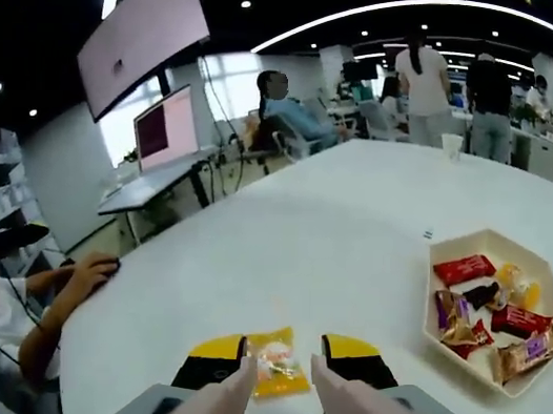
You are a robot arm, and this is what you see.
- point-to-point distance the mouse at column 113, row 269–the paper cup at column 452, row 146: 942 millimetres.
- the white table at column 302, row 235 depth from viewpoint: 352 millimetres.
- front-most of the spot at pixel column 283, row 181, the mouse at column 113, row 269: The mouse at column 113, row 269.
- the paper cup at column 452, row 146 or the yellow wrapped candy at column 280, row 366 in front: The yellow wrapped candy.
- greater camera distance (the beige hexagonal tray at column 437, row 284, the spot at pixel column 314, row 55): The spot at pixel column 314, row 55.
- depth of the spot at pixel column 387, row 162: 591 millimetres.
- the spot at pixel column 186, row 250 vs the spot at pixel column 291, row 53 nearer: The spot at pixel column 186, row 250.
- true distance the yellow wrapped candy at column 280, row 366 to the white table at column 302, row 235: 221 millimetres.
